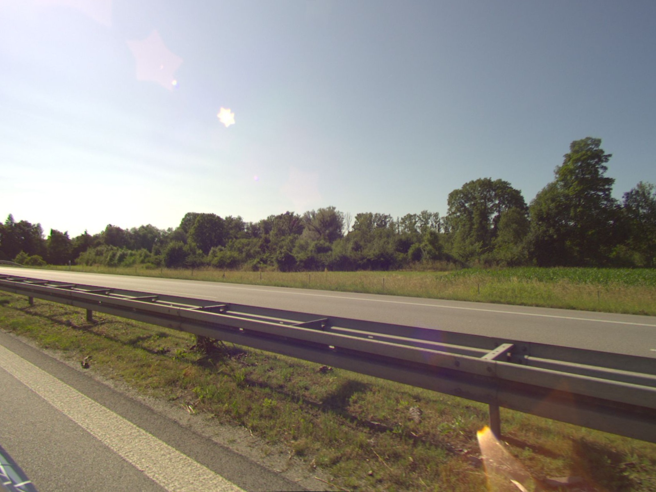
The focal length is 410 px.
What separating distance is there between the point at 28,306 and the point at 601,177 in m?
59.7

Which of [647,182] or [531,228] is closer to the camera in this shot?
[531,228]

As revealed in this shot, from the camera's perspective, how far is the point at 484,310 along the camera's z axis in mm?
12240

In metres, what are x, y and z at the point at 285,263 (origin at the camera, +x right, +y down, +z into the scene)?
(-6.82, 2.68, 64.46)

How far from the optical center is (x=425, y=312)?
1139 centimetres

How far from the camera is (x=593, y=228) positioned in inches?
2038

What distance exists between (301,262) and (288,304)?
51.0m

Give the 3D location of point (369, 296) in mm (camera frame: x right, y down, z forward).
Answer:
(1662, 2001, 16677)

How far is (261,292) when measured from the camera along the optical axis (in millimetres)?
18033

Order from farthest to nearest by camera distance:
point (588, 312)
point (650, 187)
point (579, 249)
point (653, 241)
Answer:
point (650, 187), point (579, 249), point (653, 241), point (588, 312)

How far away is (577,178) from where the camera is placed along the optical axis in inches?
1971

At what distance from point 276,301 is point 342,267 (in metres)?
46.5

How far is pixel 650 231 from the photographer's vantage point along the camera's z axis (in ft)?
164

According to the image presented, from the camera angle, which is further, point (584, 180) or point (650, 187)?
point (650, 187)

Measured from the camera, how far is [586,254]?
5114 centimetres

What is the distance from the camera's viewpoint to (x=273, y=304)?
12778mm

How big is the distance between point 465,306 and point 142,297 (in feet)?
36.0

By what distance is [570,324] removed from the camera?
964 centimetres

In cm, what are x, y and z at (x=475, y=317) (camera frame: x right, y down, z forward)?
(377, 177, 1063)

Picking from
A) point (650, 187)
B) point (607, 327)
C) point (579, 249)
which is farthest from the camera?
point (650, 187)

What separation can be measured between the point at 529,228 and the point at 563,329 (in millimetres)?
53763

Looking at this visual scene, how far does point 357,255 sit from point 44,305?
51.2m

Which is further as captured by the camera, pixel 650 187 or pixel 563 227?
pixel 650 187
